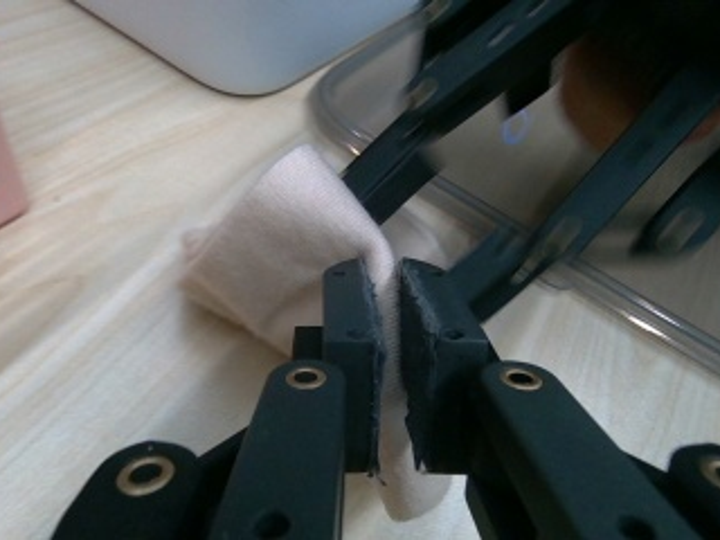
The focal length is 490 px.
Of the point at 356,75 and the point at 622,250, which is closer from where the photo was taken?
the point at 622,250

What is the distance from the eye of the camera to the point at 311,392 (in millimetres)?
65

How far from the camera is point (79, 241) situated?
153 mm

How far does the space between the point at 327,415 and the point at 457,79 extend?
0.098 metres

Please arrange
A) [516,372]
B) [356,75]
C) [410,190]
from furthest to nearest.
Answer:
[356,75]
[410,190]
[516,372]

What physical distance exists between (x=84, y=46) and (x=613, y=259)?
0.245 meters

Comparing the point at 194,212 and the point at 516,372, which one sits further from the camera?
the point at 194,212

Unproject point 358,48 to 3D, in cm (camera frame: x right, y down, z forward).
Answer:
(-0.1, -11.5, 25.2)

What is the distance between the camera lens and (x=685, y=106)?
0.106 m

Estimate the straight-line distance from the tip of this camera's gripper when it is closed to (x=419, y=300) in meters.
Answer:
0.028

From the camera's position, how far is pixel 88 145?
0.178 metres

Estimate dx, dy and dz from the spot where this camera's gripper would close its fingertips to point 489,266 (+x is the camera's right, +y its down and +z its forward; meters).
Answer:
(0.025, -0.008, 0.002)

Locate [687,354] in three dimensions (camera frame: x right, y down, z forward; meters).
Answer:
(0.122, 0.031, 0.185)

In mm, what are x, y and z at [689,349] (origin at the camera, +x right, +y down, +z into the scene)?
(123, 30, 186)

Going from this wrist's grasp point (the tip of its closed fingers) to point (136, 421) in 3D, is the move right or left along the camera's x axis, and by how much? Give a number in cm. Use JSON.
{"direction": "left", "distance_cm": 6.4}

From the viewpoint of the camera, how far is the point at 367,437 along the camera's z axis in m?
0.075

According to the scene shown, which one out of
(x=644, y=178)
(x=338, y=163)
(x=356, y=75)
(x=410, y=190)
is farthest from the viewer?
(x=356, y=75)

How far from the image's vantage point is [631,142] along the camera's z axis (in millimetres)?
108

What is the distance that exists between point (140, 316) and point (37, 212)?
5.3cm

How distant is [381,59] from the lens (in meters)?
0.253

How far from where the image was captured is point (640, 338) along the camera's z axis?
18.6cm

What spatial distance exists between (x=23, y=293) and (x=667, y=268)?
23.9 centimetres

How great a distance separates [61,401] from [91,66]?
15.0 cm

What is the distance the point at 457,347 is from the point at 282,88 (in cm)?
18.5

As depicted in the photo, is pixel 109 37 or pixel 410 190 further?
pixel 109 37

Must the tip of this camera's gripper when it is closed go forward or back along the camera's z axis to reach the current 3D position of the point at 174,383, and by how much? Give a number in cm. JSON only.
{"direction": "forward", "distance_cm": 2.1}

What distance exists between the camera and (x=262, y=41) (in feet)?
0.637
